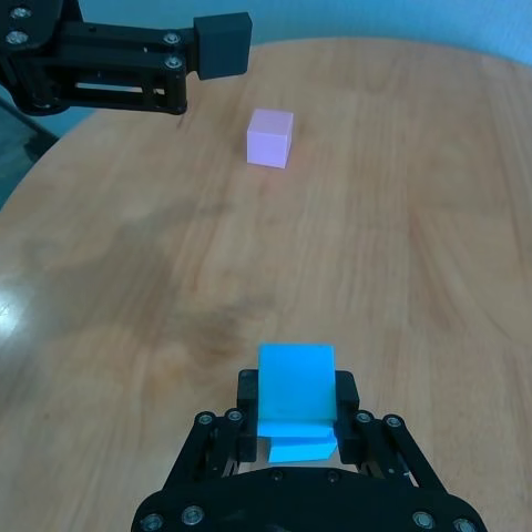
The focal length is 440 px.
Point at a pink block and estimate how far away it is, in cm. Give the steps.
Pixel: (270, 126)
Opposite edges: (265, 166), (272, 110)
Size in pixels = √((272 − 265)² + (166 − 110)²) = 56 px
Physical size ≈ 4.2 cm
Distance = focal length × physical size / size in pixels = 440 × 4.2 / 56 = 33.0 cm
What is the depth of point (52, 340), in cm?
25.1
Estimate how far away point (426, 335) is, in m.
0.261
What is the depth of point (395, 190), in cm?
33.3
